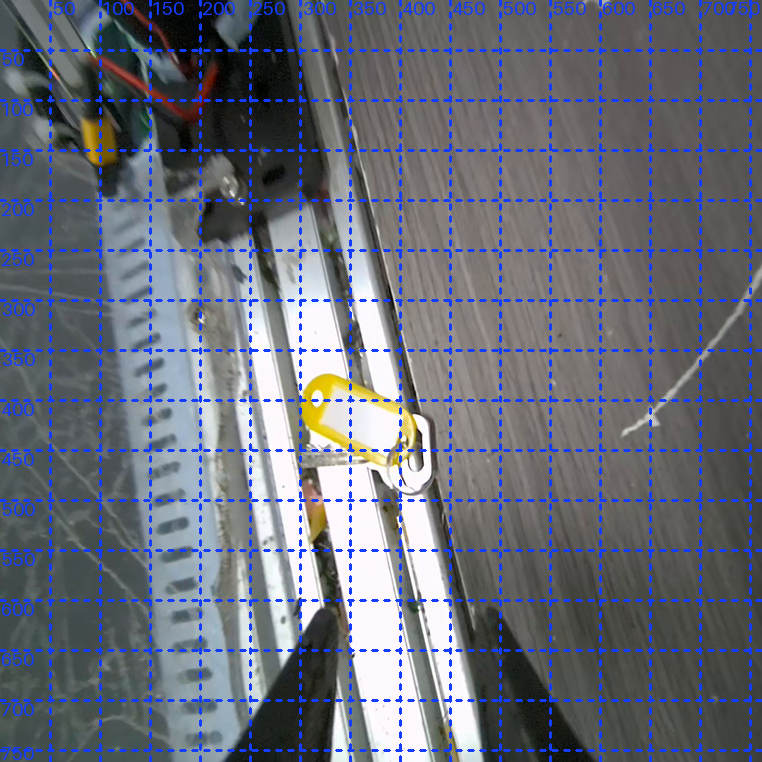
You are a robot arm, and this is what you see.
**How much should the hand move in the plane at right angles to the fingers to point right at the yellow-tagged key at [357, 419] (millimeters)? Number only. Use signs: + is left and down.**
[17, -5]

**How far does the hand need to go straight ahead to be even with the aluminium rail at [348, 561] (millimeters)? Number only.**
52

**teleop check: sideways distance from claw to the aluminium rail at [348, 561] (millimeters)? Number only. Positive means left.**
20

